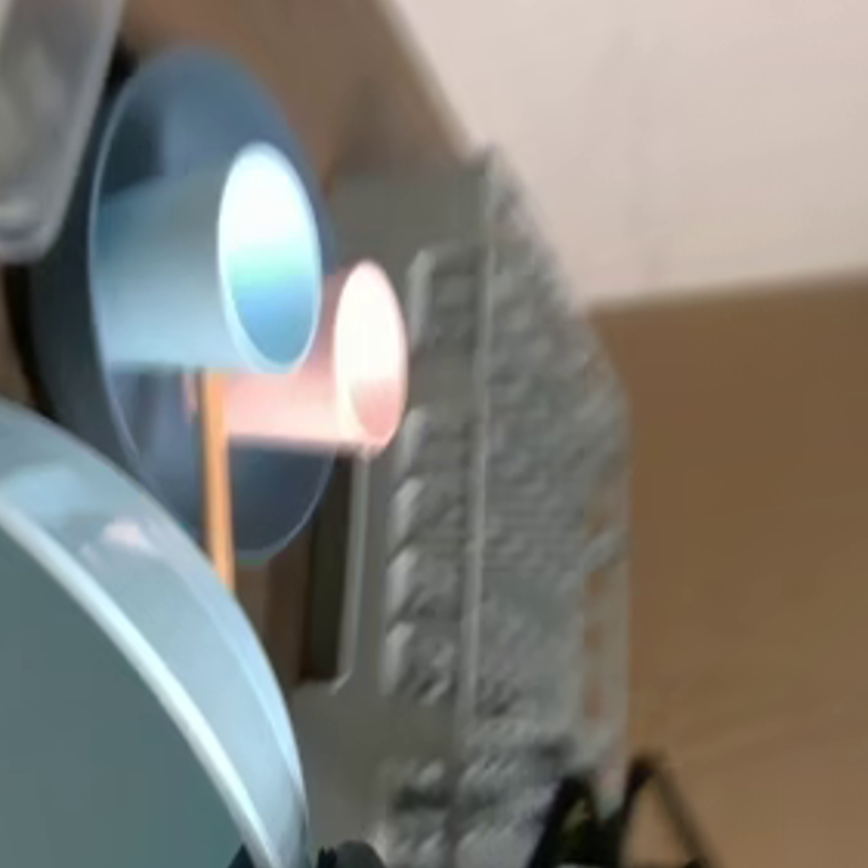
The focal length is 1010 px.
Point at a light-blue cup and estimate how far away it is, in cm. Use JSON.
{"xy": [208, 239], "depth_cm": 32.0}
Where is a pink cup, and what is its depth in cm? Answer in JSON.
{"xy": [325, 406], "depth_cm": 40.9}
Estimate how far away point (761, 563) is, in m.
1.000
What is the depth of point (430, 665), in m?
0.524
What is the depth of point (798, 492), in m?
1.002
